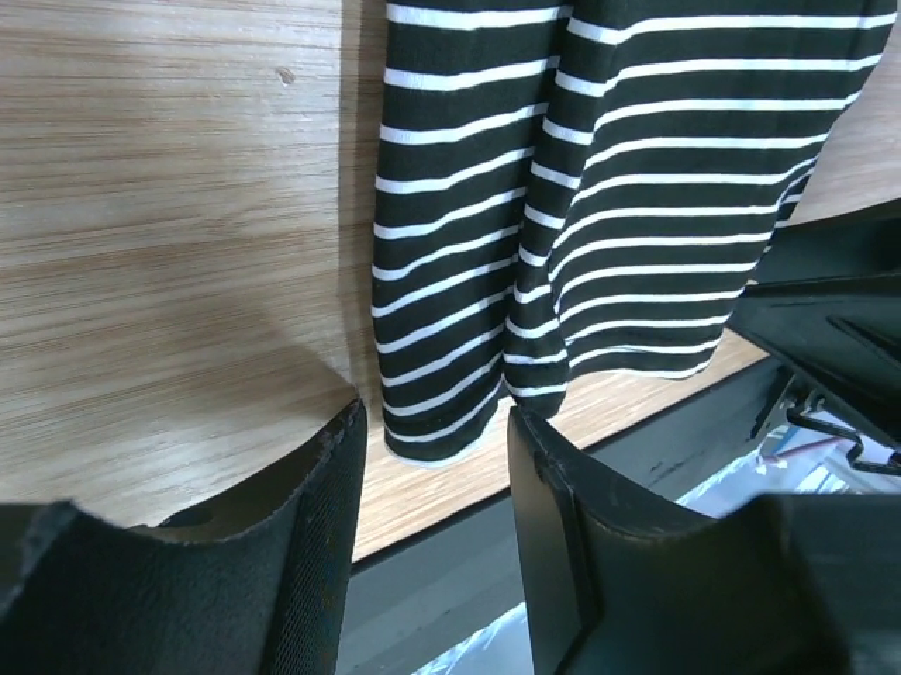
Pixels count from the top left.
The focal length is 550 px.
The striped fabric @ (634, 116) — how far ahead of the fingertips along the approach axis?
A. 0.05 meters
B. 0.08 meters
-> A
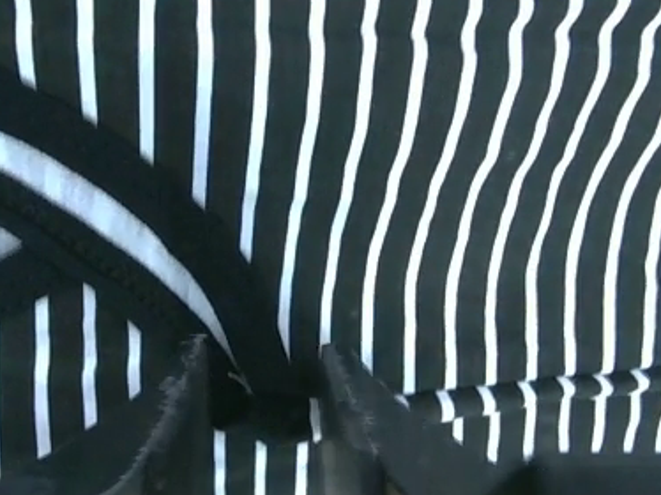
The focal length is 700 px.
The striped fabric @ (502, 103) — how far ahead of the fingertips along the approach axis?
A. 0.08 meters
B. 0.05 meters
-> B
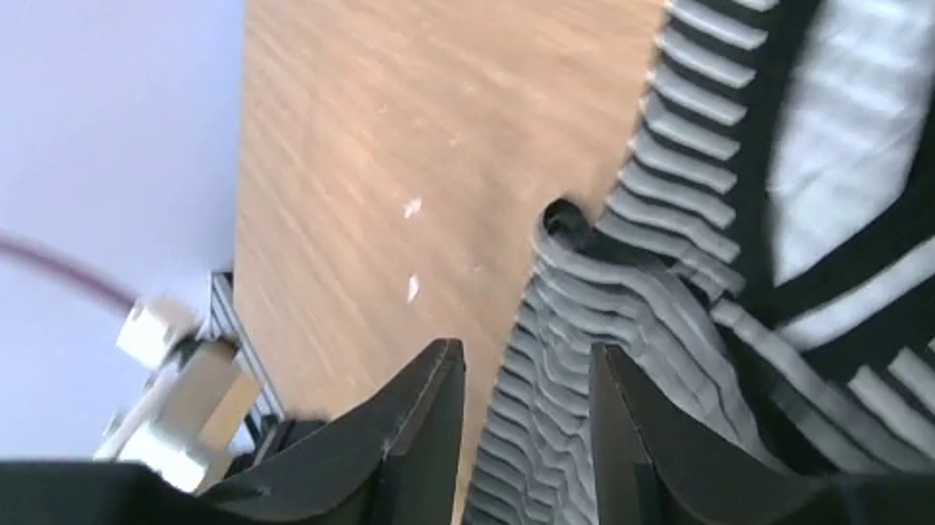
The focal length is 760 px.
The striped cloth @ (916, 307) — how far ahead of the fingertips along the approach axis? Roughly is fine.
-> 0.02 meters.
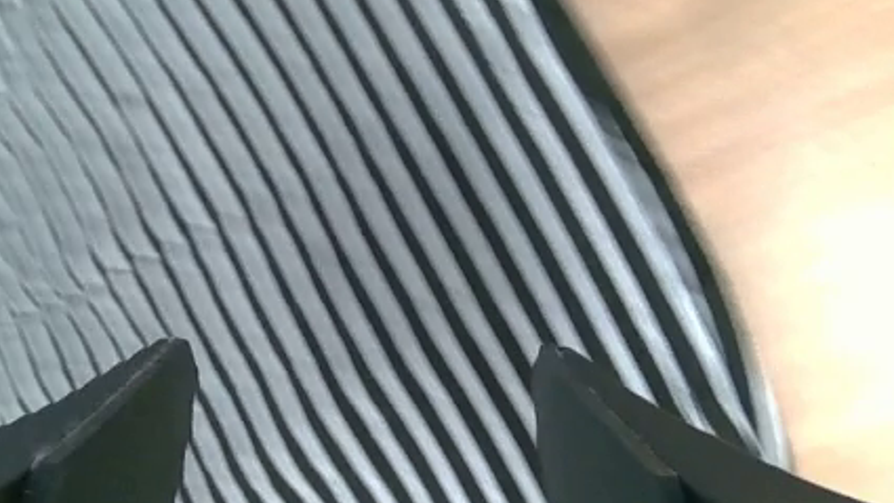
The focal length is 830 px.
The striped fabric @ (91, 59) — how far ahead of the fingertips along the approach axis?
A. 0.12 meters
B. 0.06 meters
C. 0.53 meters
D. 0.26 meters
-> A
